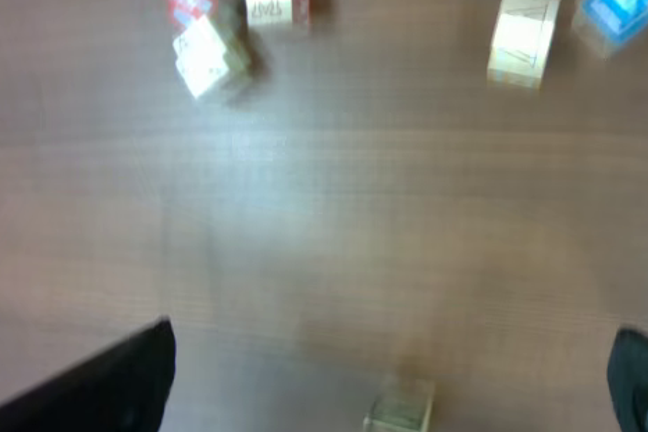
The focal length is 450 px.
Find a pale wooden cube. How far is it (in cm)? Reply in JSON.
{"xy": [527, 11], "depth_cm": 23.9}
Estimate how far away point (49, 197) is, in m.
0.347
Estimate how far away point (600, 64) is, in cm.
25.9
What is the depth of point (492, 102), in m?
0.273
